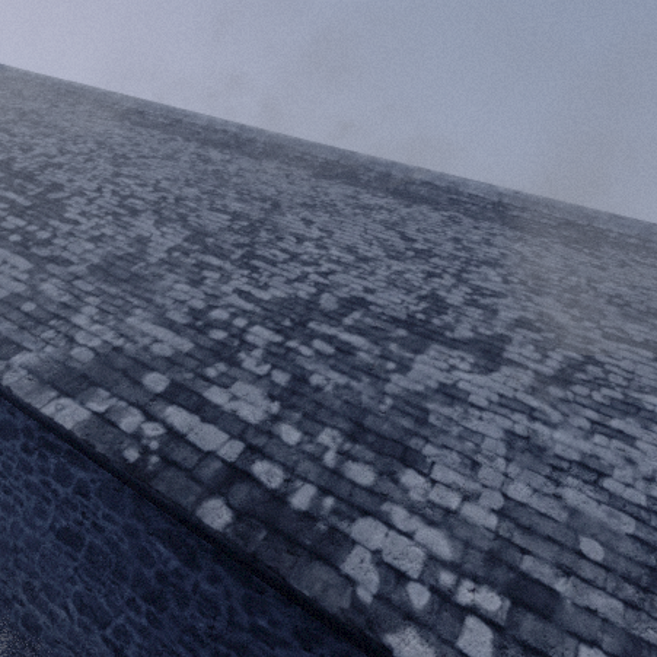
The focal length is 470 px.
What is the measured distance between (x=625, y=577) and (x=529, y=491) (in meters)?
0.99

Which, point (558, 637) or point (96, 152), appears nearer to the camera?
point (558, 637)

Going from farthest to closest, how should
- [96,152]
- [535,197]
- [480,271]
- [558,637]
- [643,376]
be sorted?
[96,152], [535,197], [480,271], [643,376], [558,637]

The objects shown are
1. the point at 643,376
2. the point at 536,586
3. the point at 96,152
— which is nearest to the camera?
the point at 536,586

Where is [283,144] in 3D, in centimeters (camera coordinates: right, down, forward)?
(-119, -460, 1195)

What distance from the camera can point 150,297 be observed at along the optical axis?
22.5ft

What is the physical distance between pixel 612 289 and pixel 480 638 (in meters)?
6.15

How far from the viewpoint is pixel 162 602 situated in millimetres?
4482

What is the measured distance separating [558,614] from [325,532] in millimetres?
2030

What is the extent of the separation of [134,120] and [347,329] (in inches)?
414

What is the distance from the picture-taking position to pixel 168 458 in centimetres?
474

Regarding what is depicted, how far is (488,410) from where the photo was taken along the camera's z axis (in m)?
5.60

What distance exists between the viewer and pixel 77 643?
4.74 meters

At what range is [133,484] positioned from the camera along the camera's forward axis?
14.9 feet

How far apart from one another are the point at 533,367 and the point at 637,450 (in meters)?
1.43

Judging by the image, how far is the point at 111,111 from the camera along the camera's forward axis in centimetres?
1351

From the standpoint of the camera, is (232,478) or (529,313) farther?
(529,313)

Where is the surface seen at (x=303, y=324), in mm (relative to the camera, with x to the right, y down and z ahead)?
(-375, -51, 6627)

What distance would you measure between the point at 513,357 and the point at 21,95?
634 inches

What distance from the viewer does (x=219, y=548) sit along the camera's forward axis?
4179 millimetres

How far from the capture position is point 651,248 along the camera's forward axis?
359 inches

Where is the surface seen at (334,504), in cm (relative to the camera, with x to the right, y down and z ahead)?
(4, 174, 452)

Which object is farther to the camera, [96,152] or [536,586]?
[96,152]
